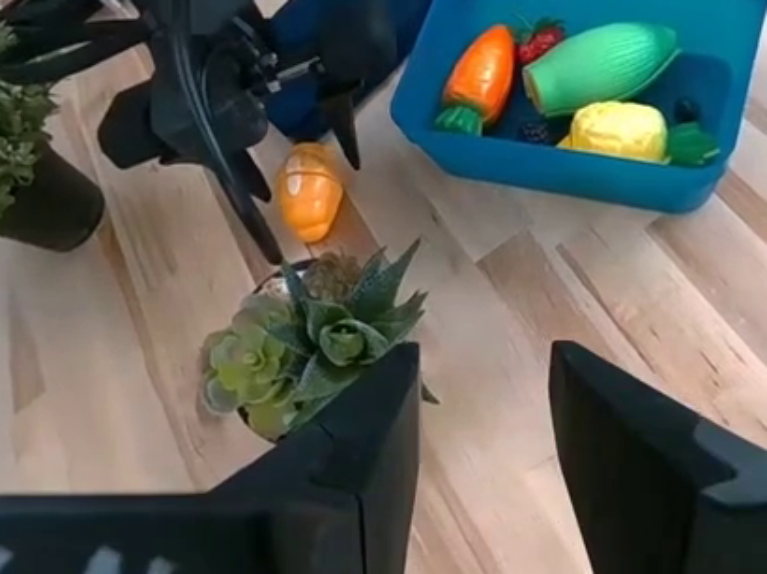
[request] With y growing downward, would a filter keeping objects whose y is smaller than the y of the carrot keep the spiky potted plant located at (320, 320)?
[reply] no
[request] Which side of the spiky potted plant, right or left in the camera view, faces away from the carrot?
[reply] left
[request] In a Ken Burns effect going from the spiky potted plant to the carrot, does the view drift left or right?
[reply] right
